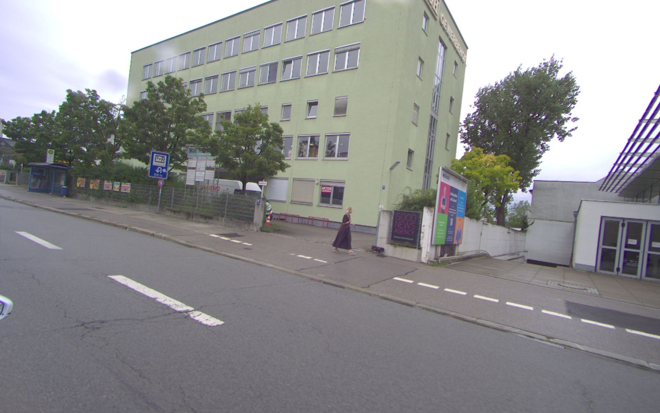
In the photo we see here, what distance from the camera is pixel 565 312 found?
753 centimetres

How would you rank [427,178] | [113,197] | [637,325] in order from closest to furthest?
[637,325] < [113,197] < [427,178]

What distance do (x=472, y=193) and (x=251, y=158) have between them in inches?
437

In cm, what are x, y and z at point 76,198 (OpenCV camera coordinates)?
(-2142, -142, 2847)

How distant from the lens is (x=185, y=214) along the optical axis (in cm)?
2004

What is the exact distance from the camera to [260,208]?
55.1ft

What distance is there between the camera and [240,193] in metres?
18.4

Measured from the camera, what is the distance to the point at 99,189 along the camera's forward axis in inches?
1018

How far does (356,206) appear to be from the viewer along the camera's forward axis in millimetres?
24158

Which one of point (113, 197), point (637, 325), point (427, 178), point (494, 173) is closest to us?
point (637, 325)

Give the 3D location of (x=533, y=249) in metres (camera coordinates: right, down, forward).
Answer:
(21.97, 3.55, 36.91)

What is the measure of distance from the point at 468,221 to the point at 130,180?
74.1 ft

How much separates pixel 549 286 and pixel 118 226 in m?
16.3

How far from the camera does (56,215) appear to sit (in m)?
16.5

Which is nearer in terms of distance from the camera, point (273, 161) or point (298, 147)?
point (273, 161)

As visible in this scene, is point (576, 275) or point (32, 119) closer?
point (576, 275)

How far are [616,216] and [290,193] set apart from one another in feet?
67.8

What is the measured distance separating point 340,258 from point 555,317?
6411 millimetres

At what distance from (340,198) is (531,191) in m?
27.2

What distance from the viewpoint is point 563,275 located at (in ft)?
44.2

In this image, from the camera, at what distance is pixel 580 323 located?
6.78 m

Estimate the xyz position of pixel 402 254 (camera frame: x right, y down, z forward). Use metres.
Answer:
(2.62, 1.37, 12.46)

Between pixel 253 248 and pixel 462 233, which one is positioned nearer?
pixel 253 248
